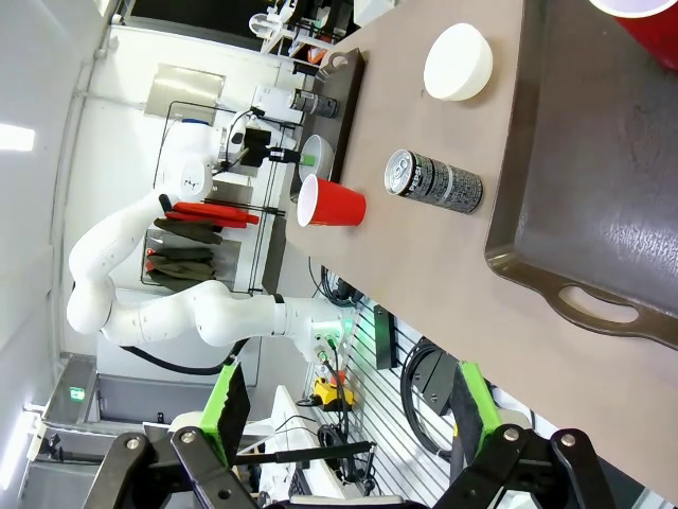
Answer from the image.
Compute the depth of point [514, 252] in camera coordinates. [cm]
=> Looks like 38.8 centimeters.
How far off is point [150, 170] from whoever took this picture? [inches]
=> I'd say 145.3 inches.
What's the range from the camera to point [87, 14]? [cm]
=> Point [87, 14] sits about 239.5 centimeters away.
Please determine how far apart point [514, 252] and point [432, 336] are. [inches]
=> Approximately 6.6 inches.
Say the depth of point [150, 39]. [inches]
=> 126.6 inches, roughly.
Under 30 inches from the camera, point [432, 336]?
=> Yes
